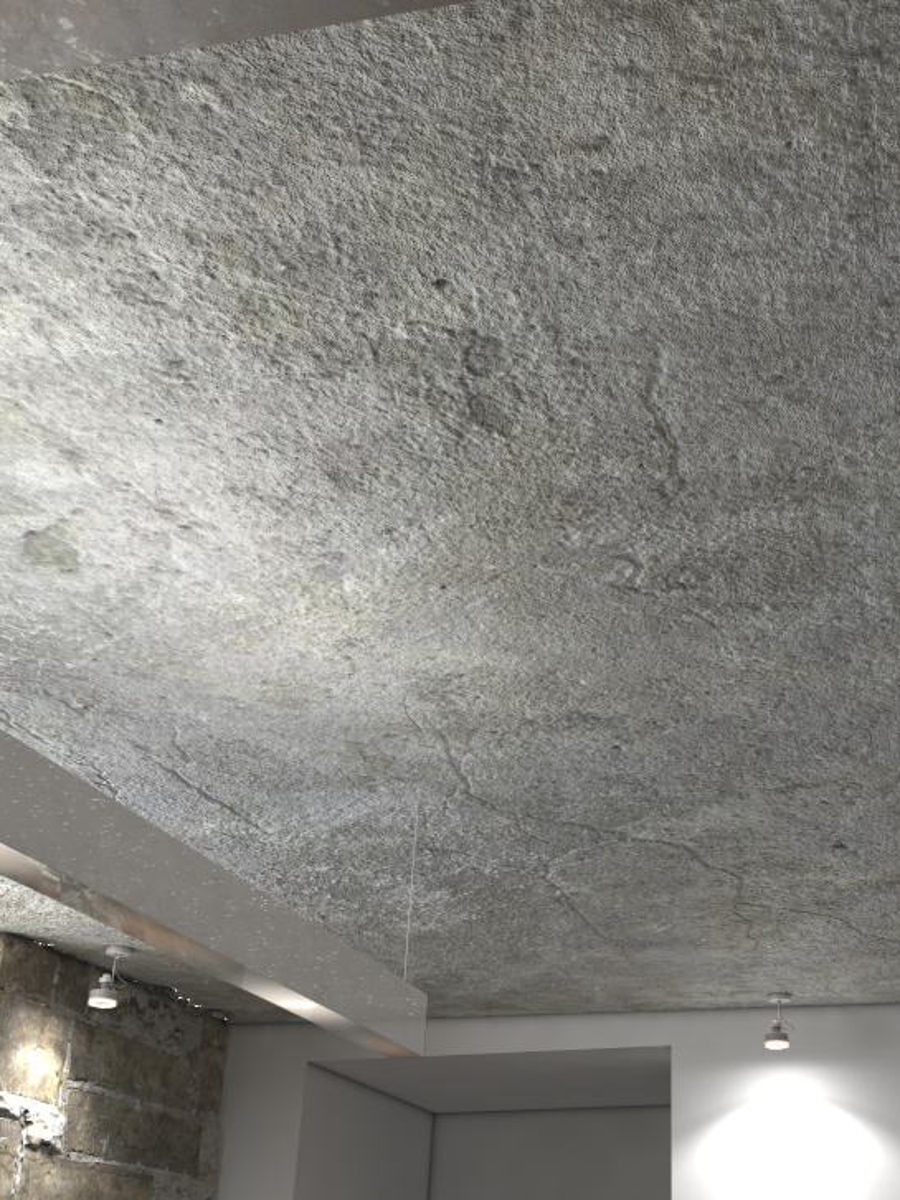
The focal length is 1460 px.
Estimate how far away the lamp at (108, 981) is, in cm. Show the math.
Edges: (118, 945), (100, 1009)
Physical span ≈ 18.8 cm
Span in pixels = √((118 − 100)² + (1009 − 945)²) = 66 px
Depth = focal length × physical span ÷ span in pixels = 1460 × 18.8 ÷ 66 = 415.9 cm
